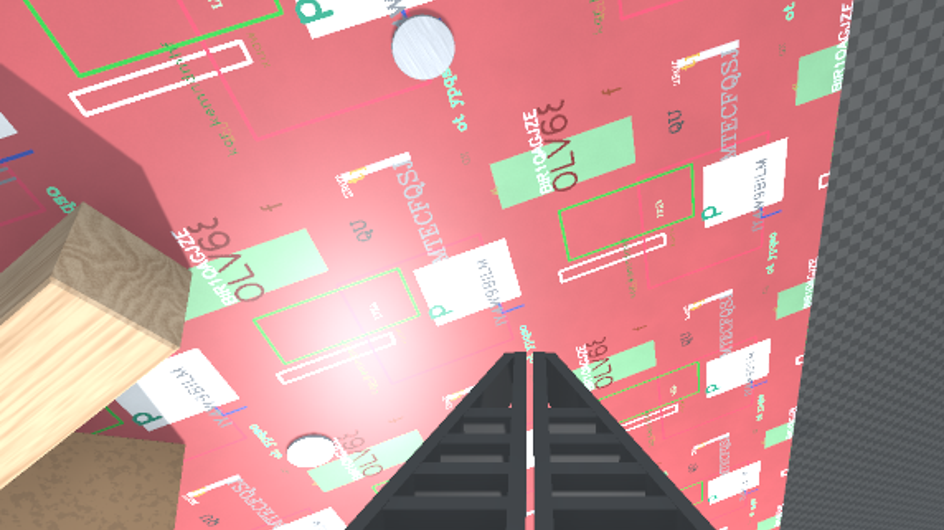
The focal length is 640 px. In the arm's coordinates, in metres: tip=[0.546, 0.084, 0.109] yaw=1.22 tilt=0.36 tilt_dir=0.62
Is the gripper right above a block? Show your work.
Block: pixel (80, 329)
Going straight down, the gripper lands at: (379, 11)
Error right in the picture ~ -0.120 m
Error up in the picture ~ -0.080 m
Picture right, in the arm's axes = (cos(yaw), sin(yaw)) = (cos(1.22), sin(1.22)) = (0.344, 0.939)
Picture up, in the arm's axes = (-sin(yaw), cos(yaw)) = (-0.939, 0.344)
Move = error right * picture right + error up * picture up = -0.120 * (0.344, 0.939) + (-0.080) * (-0.939, 0.344) = (0.034, -0.140) m
Goal = tip + move = (0.546, 0.084) + (0.034, -0.140) = (0.580, -0.056) m
Length of the move = sqrt(0.034**2 + (-0.140)**2) = 0.144 m
Lined up (within 0.02 m)? 0.144 >= 0.02, so no
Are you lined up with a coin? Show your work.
Coin: pixel (423, 47)
Going straight down, the gripper lands at: (379, 11)
Error right in the picture ~ 0.013 m
Error up in the picture ~ -0.013 m
Picture right, in the arm's axes = (cos(yaw), sin(yaw)) = (cos(1.22), sin(1.22)) = (0.344, 0.939)
Picture up, in the arm's axes = (-sin(yaw), cos(yaw)) = (-0.939, 0.344)
Move = error right * picture right + error up * picture up = 0.013 * (0.344, 0.939) + (-0.013) * (-0.939, 0.344) = (0.017, 0.008) m
Goal = tip + move = (0.546, 0.084) + (0.017, 0.008) = (0.563, 0.092) m
Length of the move = sqrt(0.017**2 + 0.008**2) = 0.019 m
Lined up (within 0.02 m)? 0.019 < 0.02, so yes
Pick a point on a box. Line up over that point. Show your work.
Box: pixel (91, 517)
Going straight down, the gripper lands at: (379, 11)
Error right in the picture ~ -0.158 m
Error up in the picture ~ -0.185 m
Picture right, in the arm's axes = (cos(yaw), sin(yaw)) = (cos(1.22), sin(1.22)) = (0.344, 0.939)
Picture up, in the arm's axes = (-sin(yaw), cos(yaw)) = (-0.939, 0.344)
Move = error right * picture right + error up * picture up = -0.158 * (0.344, 0.939) + (-0.185) * (-0.939, 0.344) = (0.119, -0.212) m
Goal = tip + move = (0.546, 0.084) + (0.119, -0.212) = (0.665, -0.128) m
Length of the move = sqrt(0.119**2 + (-0.212)**2) = 0.243 m
Lined up already (within 0.02 m)? 0.243 >= 0.02, so no
